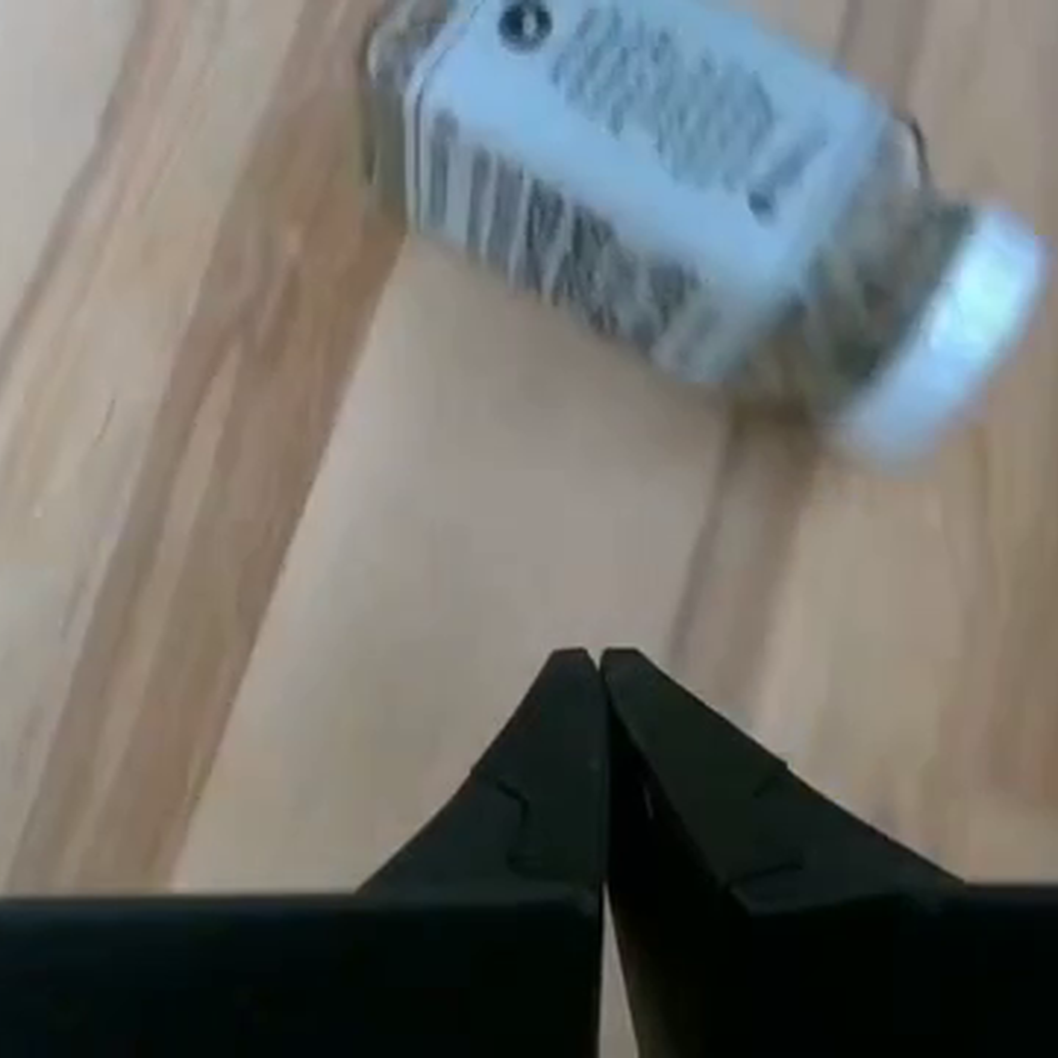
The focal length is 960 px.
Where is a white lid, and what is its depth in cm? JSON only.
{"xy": [965, 333], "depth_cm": 14.0}
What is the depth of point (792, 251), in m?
0.140
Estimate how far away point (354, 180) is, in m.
0.180
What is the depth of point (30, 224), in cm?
17.2
